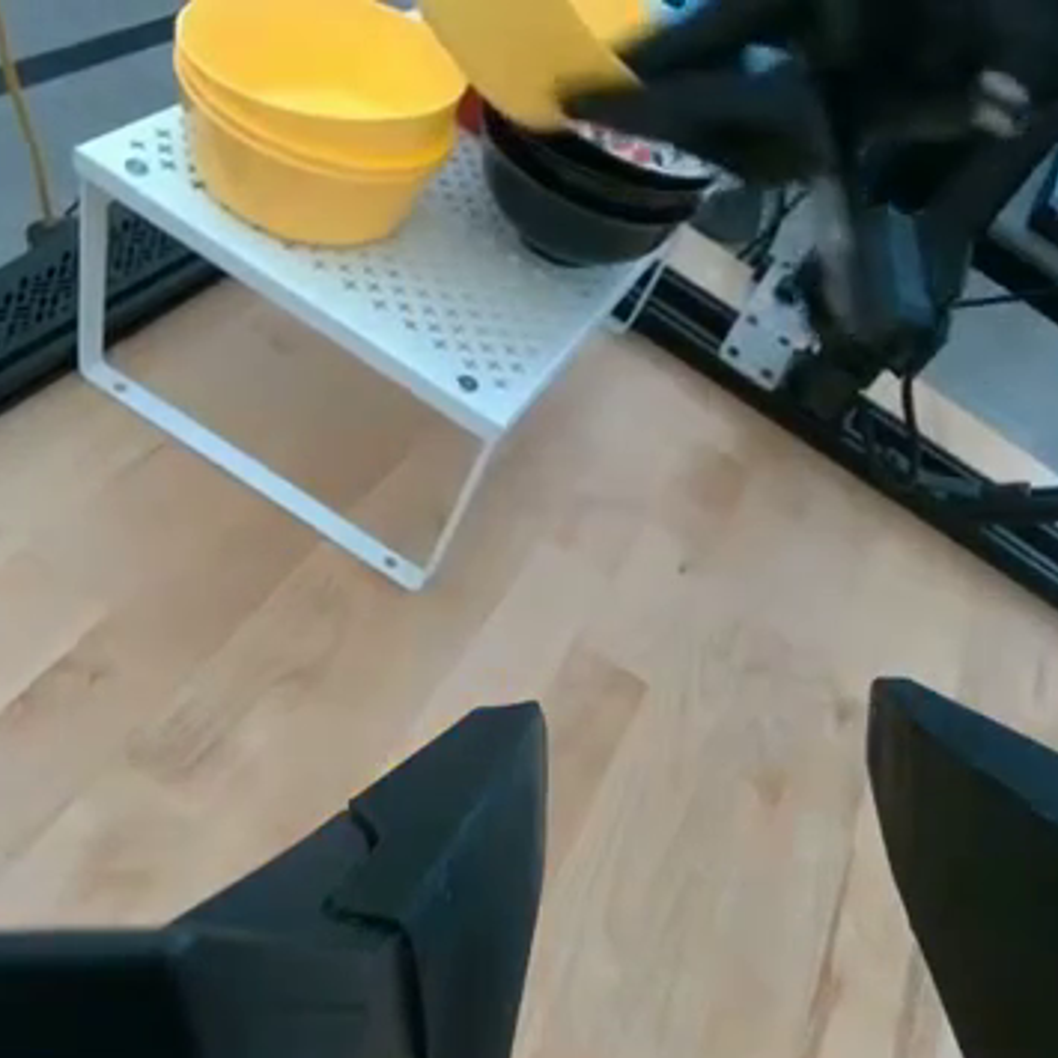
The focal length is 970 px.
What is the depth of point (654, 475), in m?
0.645
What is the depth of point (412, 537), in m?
0.530
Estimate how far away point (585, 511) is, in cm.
59.9
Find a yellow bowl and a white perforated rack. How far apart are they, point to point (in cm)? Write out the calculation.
Yellow bowl: pixel (335, 75), depth ≈ 44.7 cm
White perforated rack: pixel (439, 302), depth ≈ 44.2 cm
Gap in the image plane ≈ 11.8 cm
Depth gap = 44.7 - 44.2 = 0.5 cm
Total distance = √(gap in the image plane² + depth gap²) = √(11.8² + 0.5²) = 11.8 cm
